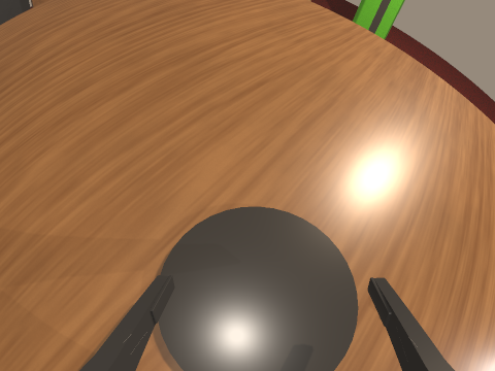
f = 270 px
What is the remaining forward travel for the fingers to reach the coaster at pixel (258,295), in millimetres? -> Roughly 11 mm.
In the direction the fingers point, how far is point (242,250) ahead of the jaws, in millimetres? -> Roughly 27 mm.
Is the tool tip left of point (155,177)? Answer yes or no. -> No.
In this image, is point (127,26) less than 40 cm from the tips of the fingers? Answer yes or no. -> Yes.
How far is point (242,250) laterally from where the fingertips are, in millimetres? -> Left 14 mm.
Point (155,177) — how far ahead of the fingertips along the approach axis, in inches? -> Roughly 2.0 in.
